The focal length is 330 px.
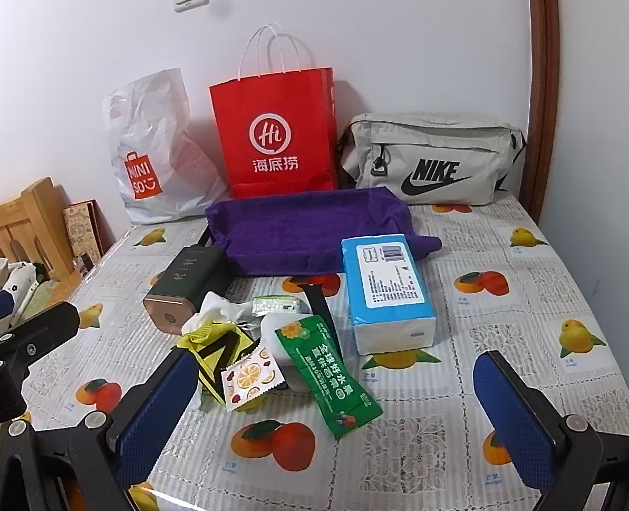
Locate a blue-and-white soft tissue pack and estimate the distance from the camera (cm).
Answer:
(385, 292), 34.9 cm

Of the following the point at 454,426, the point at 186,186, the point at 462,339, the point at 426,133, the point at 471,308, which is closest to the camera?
the point at 454,426

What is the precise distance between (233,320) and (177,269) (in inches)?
4.94

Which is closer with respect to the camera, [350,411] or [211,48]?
[350,411]

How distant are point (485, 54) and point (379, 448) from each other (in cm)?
76.6

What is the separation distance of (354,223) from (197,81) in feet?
1.66

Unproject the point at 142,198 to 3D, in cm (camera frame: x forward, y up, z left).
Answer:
(62.5, 12.2, 37.4)

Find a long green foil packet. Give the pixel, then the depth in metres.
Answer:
(327,377), 0.299 metres

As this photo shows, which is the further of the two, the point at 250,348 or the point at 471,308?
the point at 471,308

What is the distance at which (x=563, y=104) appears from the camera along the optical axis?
502mm

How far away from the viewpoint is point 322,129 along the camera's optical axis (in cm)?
58.5

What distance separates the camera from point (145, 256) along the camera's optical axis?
0.58 meters

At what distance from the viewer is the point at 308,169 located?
63.4 centimetres

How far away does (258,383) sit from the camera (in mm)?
277

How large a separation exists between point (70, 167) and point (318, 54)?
0.84 m

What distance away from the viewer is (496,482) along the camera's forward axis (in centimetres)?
20.2

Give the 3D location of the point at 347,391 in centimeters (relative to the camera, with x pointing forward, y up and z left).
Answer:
(29.4, -13.1, -3.1)

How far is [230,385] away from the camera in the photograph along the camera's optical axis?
0.29 metres

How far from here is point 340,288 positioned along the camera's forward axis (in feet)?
1.47
